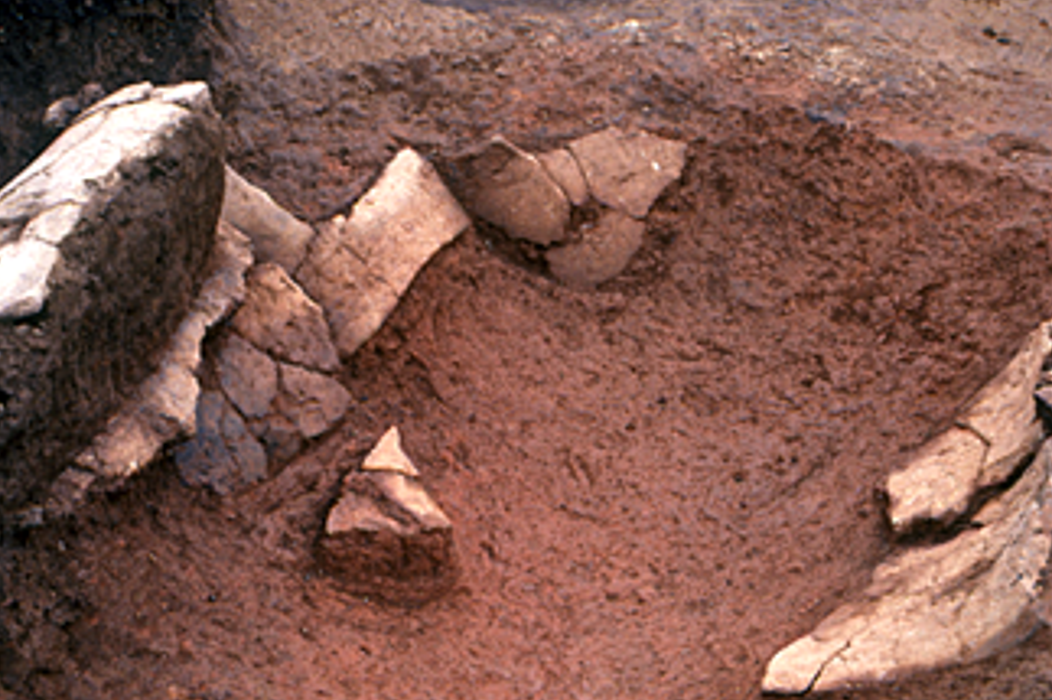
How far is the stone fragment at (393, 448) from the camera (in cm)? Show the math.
Edges: (361, 468), (417, 468)
Actual size ≈ 21.1 cm
Size in pixels = 417 - 361 = 56 px
Focal length ≈ 1170 px
Distance = focal length · actual size / size in pixels = 1170 · 21.1 / 56 = 440.8 cm
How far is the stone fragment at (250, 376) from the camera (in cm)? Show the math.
Edges: (246, 340), (246, 418)
Actual size ≈ 28.9 cm
Size in pixels = 418 - 340 = 78 px
Distance = focal length · actual size / size in pixels = 1170 · 28.9 / 78 = 433.5 cm
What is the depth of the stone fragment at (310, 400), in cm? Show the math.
Edges: (313, 370), (313, 438)
Actual size ≈ 26.0 cm
Size in pixels = 438 - 370 = 68 px
Distance = focal length · actual size / size in pixels = 1170 · 26.0 / 68 = 447.4 cm
